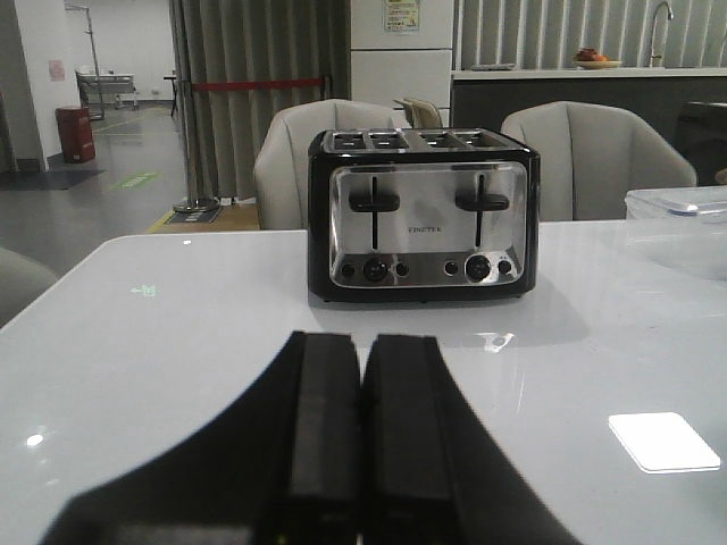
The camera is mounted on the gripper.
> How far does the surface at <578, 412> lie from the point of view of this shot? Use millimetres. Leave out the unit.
451
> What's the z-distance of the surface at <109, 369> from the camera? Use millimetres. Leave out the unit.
523
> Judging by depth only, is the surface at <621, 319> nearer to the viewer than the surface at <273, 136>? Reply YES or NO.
YES
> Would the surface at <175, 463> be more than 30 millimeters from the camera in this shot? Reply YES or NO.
YES
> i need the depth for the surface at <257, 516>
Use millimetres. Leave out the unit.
61
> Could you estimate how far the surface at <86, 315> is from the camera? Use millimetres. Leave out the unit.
638
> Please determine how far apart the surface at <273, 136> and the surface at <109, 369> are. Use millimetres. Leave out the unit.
1111
